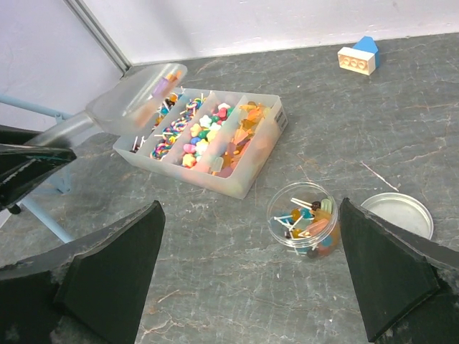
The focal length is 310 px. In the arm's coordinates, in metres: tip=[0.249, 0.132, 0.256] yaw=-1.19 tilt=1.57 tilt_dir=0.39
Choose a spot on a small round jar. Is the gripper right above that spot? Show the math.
Small round jar: at (315, 244)
Spot straight below the gripper: (332, 325)
Error right in the image ≈ -0.002 m
Error up in the image ≈ 0.083 m
Image right, in the arm's axes = (cos(yaw), sin(yaw)) = (cos(-1.19), sin(-1.19)) = (0.372, -0.928)
Image up, in the arm's axes = (-sin(yaw), cos(yaw)) = (0.928, 0.372)
Move = error right × image right + error up × image up = -0.002 × (0.372, -0.928) + 0.083 × (0.928, 0.372) = (0.076, 0.033) m
Goal = tip + move = (0.249, 0.132) + (0.076, 0.033) = (0.325, 0.165) m
Distance to move = √(0.076² + 0.033²) = 0.083 m
Lined up (within 0.02 m)? 0.083 ≥ 0.02, so no
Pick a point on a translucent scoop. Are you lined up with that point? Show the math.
Translucent scoop: at (119, 114)
Spot straight below the gripper: (332, 325)
Error right in the image ≈ -0.162 m
Error up in the image ≈ 0.171 m
Image right, in the arm's axes = (cos(yaw), sin(yaw)) = (cos(-1.19), sin(-1.19)) = (0.372, -0.928)
Image up, in the arm's axes = (-sin(yaw), cos(yaw)) = (0.928, 0.372)
Move = error right × image right + error up × image up = -0.162 × (0.372, -0.928) + 0.171 × (0.928, 0.372) = (0.098, 0.214) m
Goal = tip + move = (0.249, 0.132) + (0.098, 0.214) = (0.347, 0.346) m
Distance to move = √(0.098² + 0.214²) = 0.235 m
Lined up (within 0.02 m)? 0.235 ≥ 0.02, so no
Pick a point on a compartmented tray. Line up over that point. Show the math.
Compartmented tray: at (233, 185)
Spot straight below the gripper: (332, 325)
Error right in the image ≈ -0.107 m
Error up in the image ≈ 0.186 m
Image right, in the arm's axes = (cos(yaw), sin(yaw)) = (cos(-1.19), sin(-1.19)) = (0.372, -0.928)
Image up, in the arm's axes = (-sin(yaw), cos(yaw)) = (0.928, 0.372)
Move = error right × image right + error up × image up = -0.107 × (0.372, -0.928) + 0.186 × (0.928, 0.372) = (0.133, 0.168) m
Goal = tip + move = (0.249, 0.132) + (0.133, 0.168) = (0.382, 0.300) m
Distance to move = √(0.133² + 0.168²) = 0.214 m
Lined up to begin with (within 0.02 m)? 0.214 ≥ 0.02, so no
